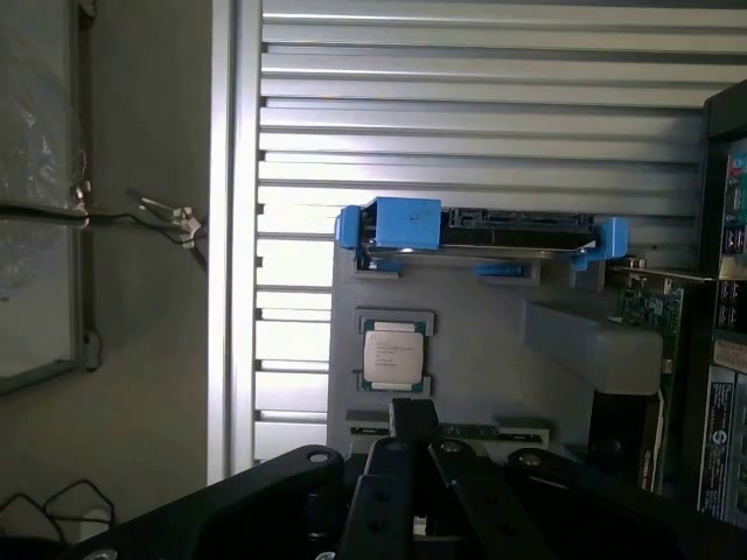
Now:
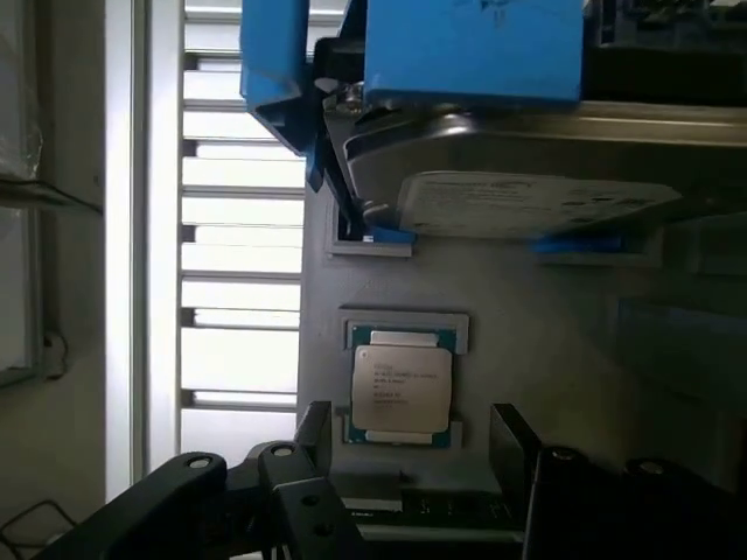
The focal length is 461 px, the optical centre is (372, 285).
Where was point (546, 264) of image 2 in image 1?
[482, 281]
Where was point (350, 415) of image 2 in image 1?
[362, 373]
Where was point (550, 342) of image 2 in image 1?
[485, 329]
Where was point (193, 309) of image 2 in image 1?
[261, 309]
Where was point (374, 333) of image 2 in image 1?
[376, 323]
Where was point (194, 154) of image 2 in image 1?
[262, 212]
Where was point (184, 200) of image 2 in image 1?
[259, 241]
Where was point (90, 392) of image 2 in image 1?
[122, 383]
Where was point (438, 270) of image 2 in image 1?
[416, 285]
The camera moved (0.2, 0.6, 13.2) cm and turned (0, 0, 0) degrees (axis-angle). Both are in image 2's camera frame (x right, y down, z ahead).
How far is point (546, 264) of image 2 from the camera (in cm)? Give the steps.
Same point in image 1: (482, 281)
Lens distortion: small
Corrected for the turn = (482, 281) rotated by (0, 0, 0) degrees = (482, 281)
Parallax in x = 482 − 546 = -64 px
Pixels from centre = 482 − 372 = 110 px
Depth = (focal length × move right − pixels from centre × move ahead) / parallax = (461 × 0.2 − 110 × 13.2) / (-64) = (92.2 − 1452) / (-64) = -1359.8 / (-64) = 21.2 cm
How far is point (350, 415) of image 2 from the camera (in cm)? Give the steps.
Same point in image 1: (362, 373)
Lens distortion: small
Corrected for the turn = (362, 373) rotated by (0, 0, 0) degrees = (362, 373)
Parallax in y = 373 − 415 = -42 px
Pixels from centre = 373 − 285 = 88 px
Depth = (focal length × move down − pixels from centre × move ahead) / parallax = (461 × 0.6 − 88 × 13.2) / (-42) = (276.6 − 1161.6) / (-42) = -885 / (-42) = 21.1 cm
